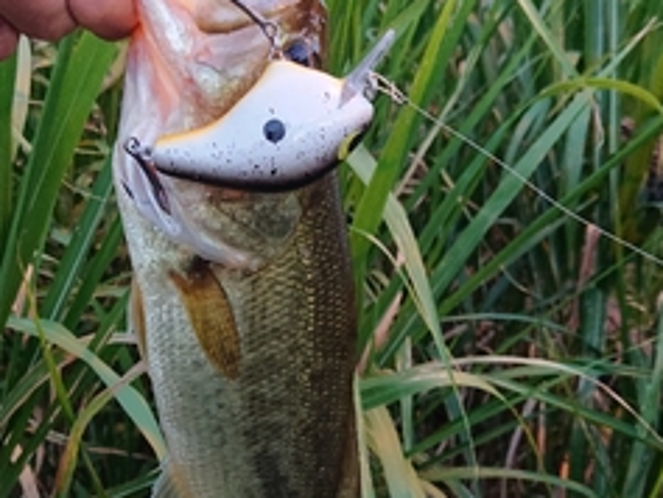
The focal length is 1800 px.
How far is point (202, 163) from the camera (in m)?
0.536
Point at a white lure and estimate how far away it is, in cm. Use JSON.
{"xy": [275, 130], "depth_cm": 52.4}
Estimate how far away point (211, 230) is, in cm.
56.5
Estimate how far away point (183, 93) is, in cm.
56.5
